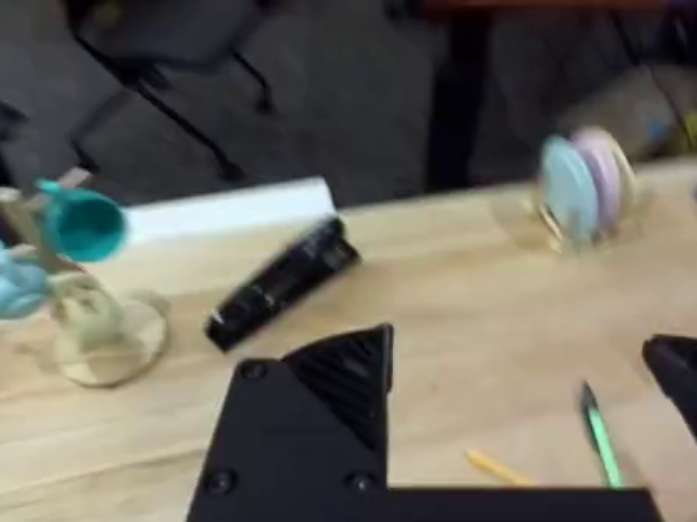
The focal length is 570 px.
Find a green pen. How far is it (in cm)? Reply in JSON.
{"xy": [601, 437], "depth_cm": 50.8}
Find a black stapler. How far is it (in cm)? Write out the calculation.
Position in the image: (283, 281)
Opposite edges: (205, 334), (345, 237)
Size in pixels = sqrt((345 - 205)**2 + (334 - 237)**2) = 170 px
Real size ~ 17.7 cm
Depth = focal length * real size / size in pixels = 570 * 17.7 / 170 = 59.3 cm
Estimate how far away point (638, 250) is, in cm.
64.6
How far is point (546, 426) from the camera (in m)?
0.519
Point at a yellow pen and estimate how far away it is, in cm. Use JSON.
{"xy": [493, 466], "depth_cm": 49.5}
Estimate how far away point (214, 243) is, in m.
0.645
